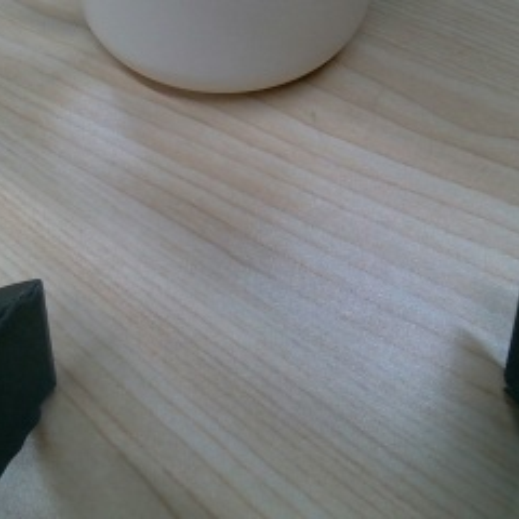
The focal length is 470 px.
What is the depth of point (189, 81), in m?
0.122
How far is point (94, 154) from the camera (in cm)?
12.1
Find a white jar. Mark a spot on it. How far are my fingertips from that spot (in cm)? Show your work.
Where the fingertips would meet: pixel (273, 295), depth ≈ 11.2 cm
White jar: pixel (210, 46), depth ≈ 11.3 cm
Forward = object depth - fingertip depth = 11.3 - 11.2 = 0.1 cm
Right of the fingertips ≈ -1.5 cm
Down from the fingertips ≈ -6.0 cm
Straight-line distance = sqrt(forward^2 + right^2 + down^2) = sqrt(0.1^2 + (-1.5)^2 + (-6.0)^2) = 6.2 cm
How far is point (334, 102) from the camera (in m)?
0.129
